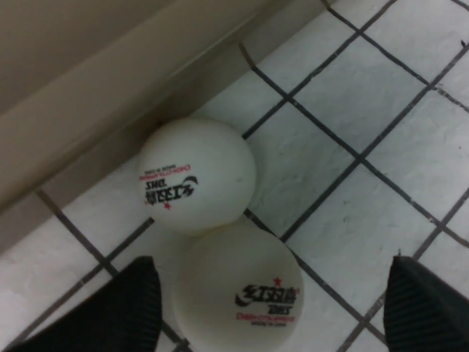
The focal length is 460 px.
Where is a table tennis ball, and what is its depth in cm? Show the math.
Pixel: (238, 286)
Opposite edges: (174, 287), (303, 287)
Apparent size = 303 - 174 = 129 px
True size ~ 3.7 cm
Distance from the camera = focal length * true size / apparent size = 460 * 3.7 / 129 = 13.2 cm
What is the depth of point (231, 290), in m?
0.121
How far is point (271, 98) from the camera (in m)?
0.190
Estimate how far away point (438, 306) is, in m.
0.089
